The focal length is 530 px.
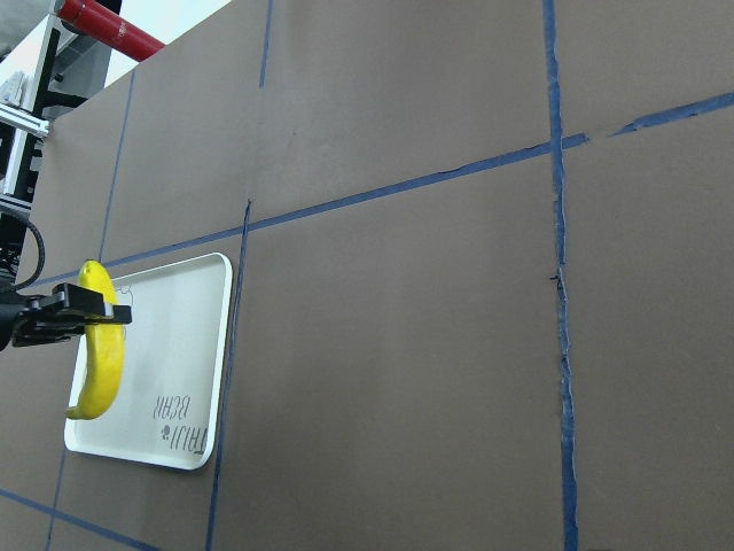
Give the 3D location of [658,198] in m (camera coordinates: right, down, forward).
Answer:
(0.207, -0.054, 0.378)

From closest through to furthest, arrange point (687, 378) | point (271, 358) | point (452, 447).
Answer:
point (687, 378) → point (452, 447) → point (271, 358)

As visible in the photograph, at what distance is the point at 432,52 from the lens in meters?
0.547

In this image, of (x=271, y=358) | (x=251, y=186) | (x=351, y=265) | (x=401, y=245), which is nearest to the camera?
(x=401, y=245)

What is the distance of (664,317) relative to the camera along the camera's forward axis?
1.178ft

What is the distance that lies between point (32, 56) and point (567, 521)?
227.8 centimetres

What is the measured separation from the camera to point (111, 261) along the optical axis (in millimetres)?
899

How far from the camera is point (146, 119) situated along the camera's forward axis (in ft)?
3.086

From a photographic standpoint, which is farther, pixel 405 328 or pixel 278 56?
pixel 278 56

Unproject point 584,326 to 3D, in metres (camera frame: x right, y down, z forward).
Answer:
(0.159, 0.039, 0.390)

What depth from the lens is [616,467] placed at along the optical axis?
0.356m

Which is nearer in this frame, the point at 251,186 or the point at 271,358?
the point at 271,358

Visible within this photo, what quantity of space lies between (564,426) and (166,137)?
76.2cm

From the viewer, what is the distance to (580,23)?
0.448 m

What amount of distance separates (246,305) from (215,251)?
0.113 m

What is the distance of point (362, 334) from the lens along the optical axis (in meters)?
0.520

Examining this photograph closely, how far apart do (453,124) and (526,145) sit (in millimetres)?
84

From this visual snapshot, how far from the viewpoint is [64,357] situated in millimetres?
928

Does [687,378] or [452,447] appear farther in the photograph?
[452,447]

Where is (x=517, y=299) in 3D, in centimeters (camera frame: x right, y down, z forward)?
(12.0, 2.0, 42.7)

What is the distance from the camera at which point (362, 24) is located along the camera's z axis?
0.627 metres

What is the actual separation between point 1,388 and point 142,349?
21.23 inches

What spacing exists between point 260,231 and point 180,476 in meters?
0.316
